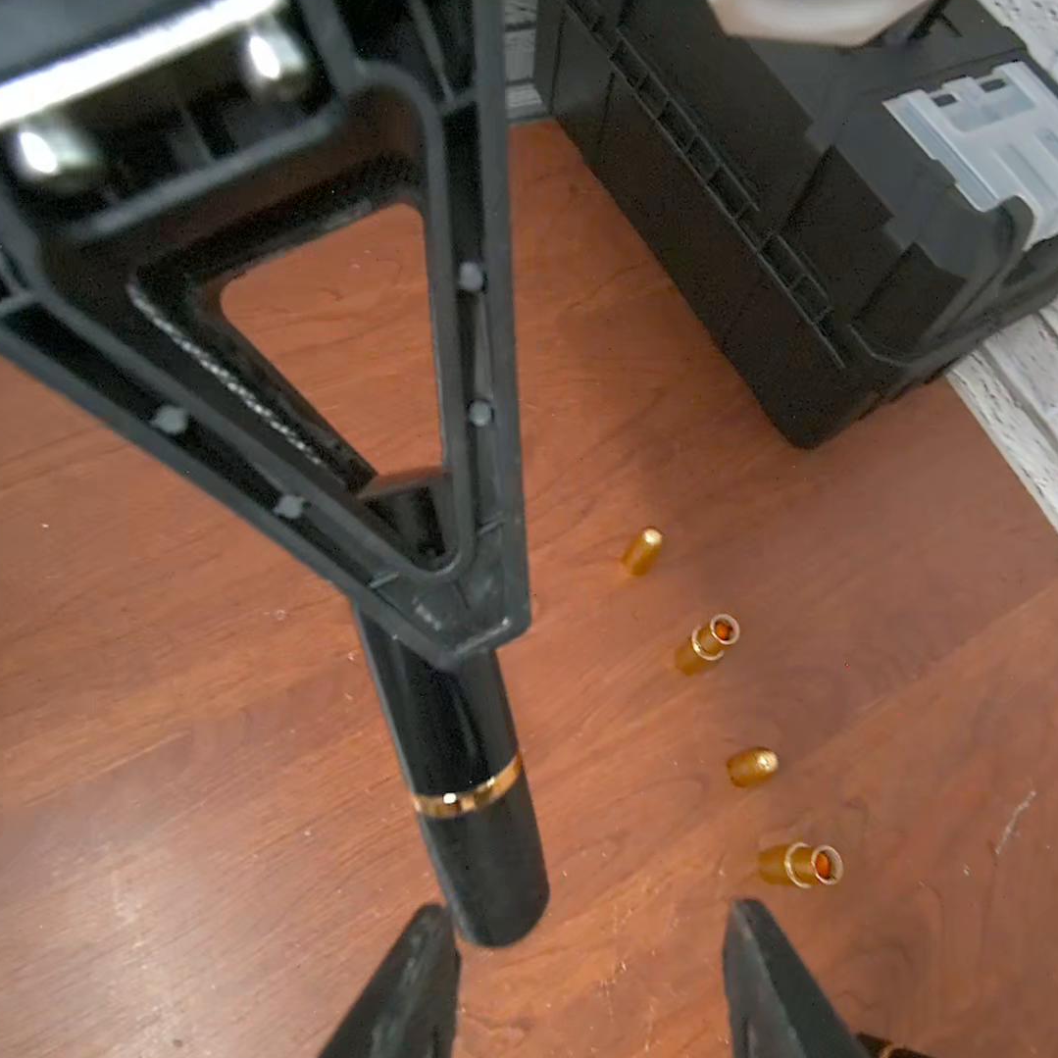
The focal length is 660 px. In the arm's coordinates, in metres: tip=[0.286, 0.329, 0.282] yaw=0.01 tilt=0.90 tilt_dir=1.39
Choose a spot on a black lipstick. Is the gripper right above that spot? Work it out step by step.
Black lipstick: pixel (476, 804)
Going straight down, the gripper lands at: (475, 898)
Offset right in the image ≈ -0.019 m
Offset up in the image ≈ 0.019 m
Image right, in the arm's axes = (cos(yaw), sin(yaw)) = (cos(0.01), sin(0.01)) = (1.000, 0.010)
Image up, in the arm's axes = (-sin(yaw), cos(yaw)) = (-0.010, 1.000)
Move = offset right × image right + offset up × image up = -0.019 × (1.000, 0.010) + 0.019 × (-0.010, 1.000) = (-0.019, 0.019) m
Goal = tip + move = (0.286, 0.329) + (-0.019, 0.019) = (0.267, 0.348) m
Length of the move = √((-0.019)² + 0.019²) = 0.027 m
Lined up (within 0.02 m)? 0.027 ≥ 0.02, so no
